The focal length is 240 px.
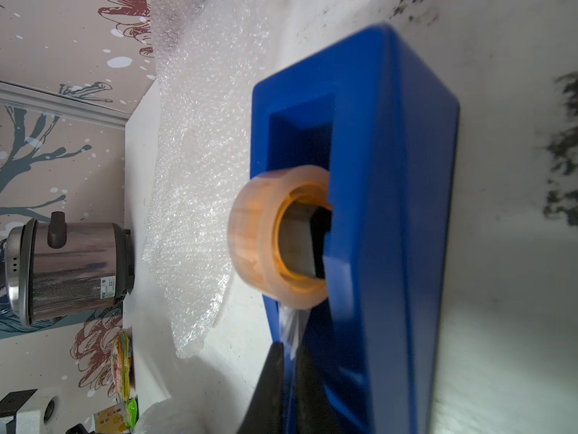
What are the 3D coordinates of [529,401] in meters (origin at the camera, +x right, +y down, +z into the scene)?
(0.087, 0.062, 0.089)

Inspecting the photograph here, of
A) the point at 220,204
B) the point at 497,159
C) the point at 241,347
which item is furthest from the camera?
the point at 220,204

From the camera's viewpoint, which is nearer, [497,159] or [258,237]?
[258,237]

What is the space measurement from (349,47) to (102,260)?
629mm

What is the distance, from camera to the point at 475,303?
100mm

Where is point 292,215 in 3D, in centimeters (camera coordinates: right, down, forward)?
(0.1, 0.0, 8.1)

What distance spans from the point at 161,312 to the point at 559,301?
1.542 feet

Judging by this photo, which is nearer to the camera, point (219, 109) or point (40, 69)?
point (219, 109)

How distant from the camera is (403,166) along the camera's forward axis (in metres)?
0.071

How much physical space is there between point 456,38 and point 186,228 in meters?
0.322

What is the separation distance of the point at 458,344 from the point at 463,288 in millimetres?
23

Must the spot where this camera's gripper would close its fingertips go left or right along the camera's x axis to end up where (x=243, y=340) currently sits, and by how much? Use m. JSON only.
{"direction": "left", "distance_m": 0.043}

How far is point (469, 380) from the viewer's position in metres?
0.101

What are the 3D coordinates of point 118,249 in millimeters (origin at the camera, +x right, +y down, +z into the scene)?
(-383, 67, 543)

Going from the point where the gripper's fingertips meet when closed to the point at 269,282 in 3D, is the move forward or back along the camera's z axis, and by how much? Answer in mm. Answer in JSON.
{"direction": "back", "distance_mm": 19}

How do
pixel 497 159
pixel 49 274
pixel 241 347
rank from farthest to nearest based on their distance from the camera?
1. pixel 49 274
2. pixel 241 347
3. pixel 497 159

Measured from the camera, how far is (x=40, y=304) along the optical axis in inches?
18.16

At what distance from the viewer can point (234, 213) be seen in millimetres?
83

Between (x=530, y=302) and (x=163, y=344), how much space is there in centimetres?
45.8

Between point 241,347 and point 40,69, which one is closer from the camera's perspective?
point 241,347

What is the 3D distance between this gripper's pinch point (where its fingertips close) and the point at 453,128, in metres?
0.106

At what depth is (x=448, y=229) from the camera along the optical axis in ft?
0.347

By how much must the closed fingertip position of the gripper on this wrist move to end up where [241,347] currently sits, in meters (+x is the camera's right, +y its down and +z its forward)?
(-0.045, 0.063, 0.133)

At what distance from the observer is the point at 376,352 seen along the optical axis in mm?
77

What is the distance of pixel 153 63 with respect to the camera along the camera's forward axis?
486 millimetres

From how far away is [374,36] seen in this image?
6.3 cm

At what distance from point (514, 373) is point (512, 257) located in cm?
4.0
